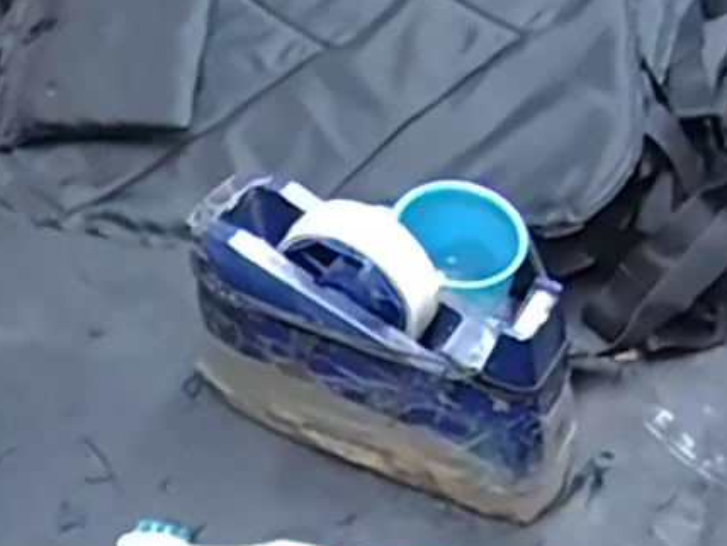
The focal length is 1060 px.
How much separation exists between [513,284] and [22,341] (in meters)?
0.28

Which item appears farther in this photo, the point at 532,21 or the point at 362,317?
the point at 532,21

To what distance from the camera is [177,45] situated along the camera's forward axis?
0.72 metres

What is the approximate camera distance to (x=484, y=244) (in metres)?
0.61

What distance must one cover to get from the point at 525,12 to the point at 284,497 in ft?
1.18

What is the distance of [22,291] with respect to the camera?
2.160 ft

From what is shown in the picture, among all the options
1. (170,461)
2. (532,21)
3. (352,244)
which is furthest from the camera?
(532,21)

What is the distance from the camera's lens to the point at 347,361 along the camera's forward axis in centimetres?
52.1

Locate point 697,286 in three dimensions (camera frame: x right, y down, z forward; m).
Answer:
(0.193, 0.008, 0.600)

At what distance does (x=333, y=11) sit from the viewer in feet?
2.45

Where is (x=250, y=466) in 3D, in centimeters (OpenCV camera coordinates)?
(-5.8, 10.1, 56.2)

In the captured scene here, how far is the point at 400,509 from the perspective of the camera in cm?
54.3

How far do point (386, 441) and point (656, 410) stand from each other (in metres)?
0.16

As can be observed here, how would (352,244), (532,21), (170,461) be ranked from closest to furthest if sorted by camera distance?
1. (352,244)
2. (170,461)
3. (532,21)

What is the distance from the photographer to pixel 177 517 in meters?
0.54

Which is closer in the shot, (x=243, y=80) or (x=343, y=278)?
(x=343, y=278)

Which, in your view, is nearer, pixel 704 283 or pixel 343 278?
pixel 343 278

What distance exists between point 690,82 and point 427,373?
29.2cm

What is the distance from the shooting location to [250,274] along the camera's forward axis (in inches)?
20.70

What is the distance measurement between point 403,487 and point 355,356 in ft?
0.26

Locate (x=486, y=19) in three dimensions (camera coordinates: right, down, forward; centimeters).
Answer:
(8.4, -17.3, 71.1)

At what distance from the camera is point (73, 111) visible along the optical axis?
71.1 centimetres

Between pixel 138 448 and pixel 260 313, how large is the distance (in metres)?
0.11
